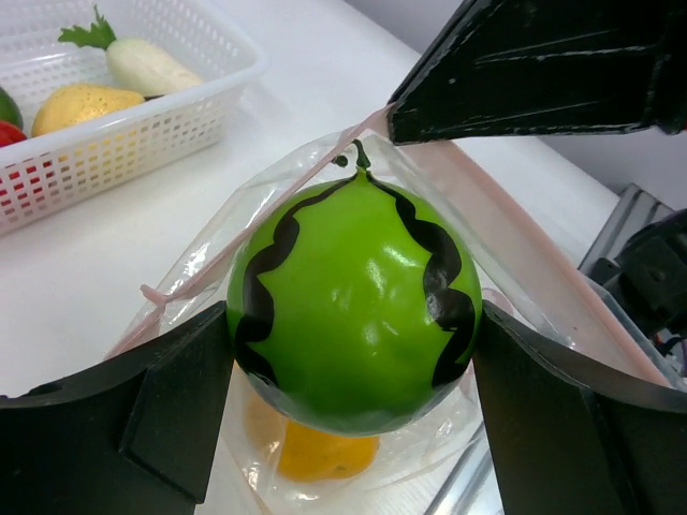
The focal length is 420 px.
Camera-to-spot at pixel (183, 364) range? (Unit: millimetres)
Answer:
It's roughly 101 millimeters from the lens.
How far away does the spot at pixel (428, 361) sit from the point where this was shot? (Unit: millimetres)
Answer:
The spot at pixel (428, 361) sits about 108 millimeters away.
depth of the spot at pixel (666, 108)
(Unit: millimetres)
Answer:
Somewhere near 118 millimeters.
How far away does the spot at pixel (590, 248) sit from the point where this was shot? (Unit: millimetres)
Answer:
It's 515 millimeters away.
